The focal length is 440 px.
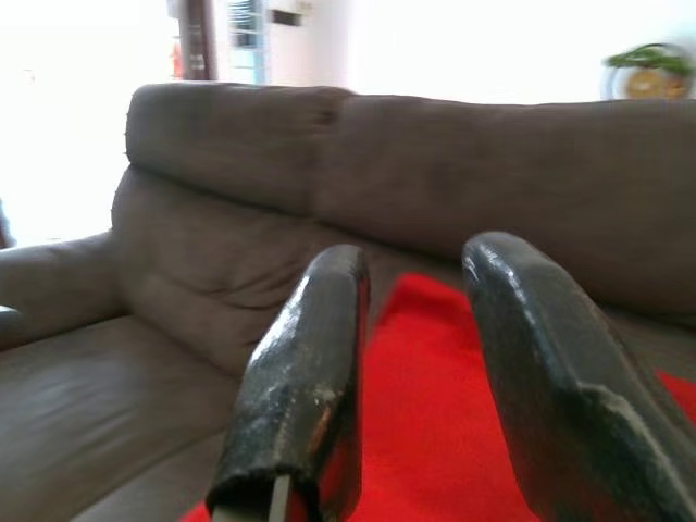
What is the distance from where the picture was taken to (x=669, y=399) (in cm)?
5.9

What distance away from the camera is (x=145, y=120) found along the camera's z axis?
3.121ft

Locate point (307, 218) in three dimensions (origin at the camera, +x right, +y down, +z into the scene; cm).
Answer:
(-6.7, -6.5, 75.9)

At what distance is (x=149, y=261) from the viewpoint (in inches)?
36.28

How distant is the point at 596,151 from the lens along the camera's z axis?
0.42 metres

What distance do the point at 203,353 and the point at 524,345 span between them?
2.701 feet

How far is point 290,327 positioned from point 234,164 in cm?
77.6

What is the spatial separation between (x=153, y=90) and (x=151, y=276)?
0.40 metres

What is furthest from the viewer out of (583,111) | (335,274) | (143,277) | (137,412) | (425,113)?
(143,277)

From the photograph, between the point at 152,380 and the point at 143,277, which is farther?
the point at 143,277

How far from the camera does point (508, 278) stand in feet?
0.24

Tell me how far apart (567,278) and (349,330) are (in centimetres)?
3.7

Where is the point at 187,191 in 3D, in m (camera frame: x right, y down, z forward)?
(-0.322, -0.130, 0.898)

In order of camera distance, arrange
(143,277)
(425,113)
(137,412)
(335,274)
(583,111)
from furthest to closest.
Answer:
(143,277) → (137,412) → (425,113) → (583,111) → (335,274)

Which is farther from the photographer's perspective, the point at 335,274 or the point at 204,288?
the point at 204,288

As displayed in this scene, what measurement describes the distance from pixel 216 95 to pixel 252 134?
128 mm

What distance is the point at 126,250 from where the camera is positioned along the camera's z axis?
976mm

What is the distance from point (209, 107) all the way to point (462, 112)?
1.657 ft

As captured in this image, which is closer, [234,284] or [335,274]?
[335,274]

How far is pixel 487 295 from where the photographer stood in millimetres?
82

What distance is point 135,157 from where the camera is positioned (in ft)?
3.32

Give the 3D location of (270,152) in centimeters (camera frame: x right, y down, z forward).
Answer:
(-13.0, -17.7, 75.7)

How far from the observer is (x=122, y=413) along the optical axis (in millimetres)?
731
